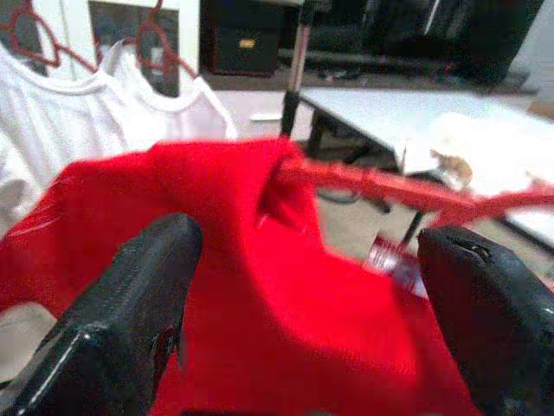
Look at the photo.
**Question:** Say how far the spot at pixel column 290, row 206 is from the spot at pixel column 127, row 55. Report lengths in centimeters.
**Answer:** 53.8 centimeters

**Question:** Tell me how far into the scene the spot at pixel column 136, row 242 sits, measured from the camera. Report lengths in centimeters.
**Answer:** 7.7 centimeters

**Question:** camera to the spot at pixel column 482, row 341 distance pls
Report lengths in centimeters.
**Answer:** 7.3 centimeters

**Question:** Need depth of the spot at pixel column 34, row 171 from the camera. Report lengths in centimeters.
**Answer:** 54.3 centimeters

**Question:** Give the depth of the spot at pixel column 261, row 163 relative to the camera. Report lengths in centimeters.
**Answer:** 10.1 centimeters

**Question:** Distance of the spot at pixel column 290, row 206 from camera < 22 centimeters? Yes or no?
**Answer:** Yes

